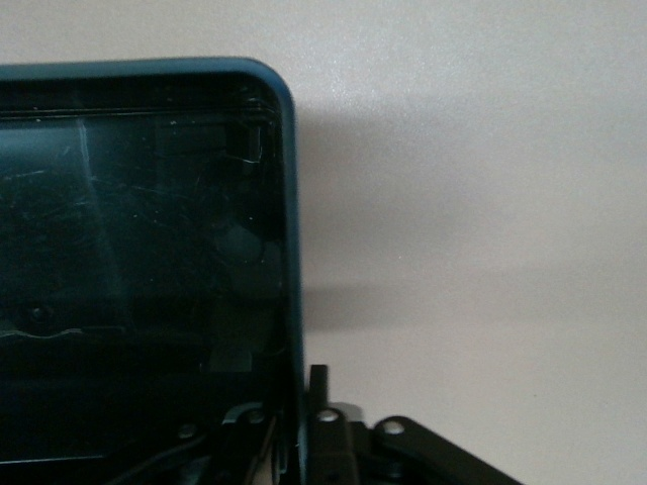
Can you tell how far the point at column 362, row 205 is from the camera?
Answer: 22.2 cm
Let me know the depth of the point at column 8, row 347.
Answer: 21.8 cm
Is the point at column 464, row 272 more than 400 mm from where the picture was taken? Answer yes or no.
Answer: no
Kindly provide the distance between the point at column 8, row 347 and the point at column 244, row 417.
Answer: 18.4 cm
